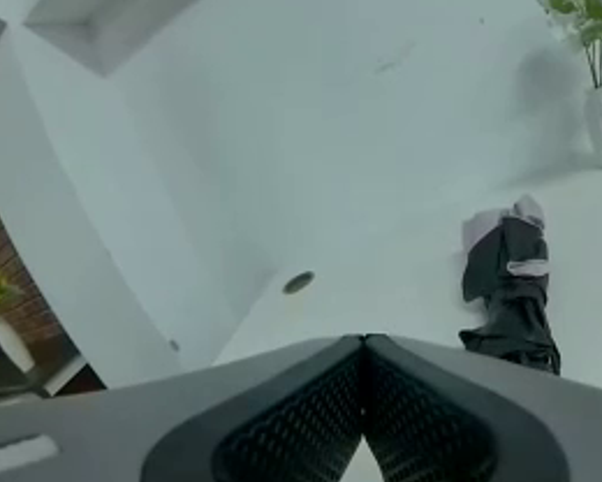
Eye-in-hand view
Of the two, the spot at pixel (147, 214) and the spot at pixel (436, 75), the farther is the spot at pixel (147, 214).
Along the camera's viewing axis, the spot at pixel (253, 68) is 60.0 cm out.
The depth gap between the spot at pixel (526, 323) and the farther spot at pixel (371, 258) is 35.0 cm.
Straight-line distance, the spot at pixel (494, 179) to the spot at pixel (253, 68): 48.9 cm.
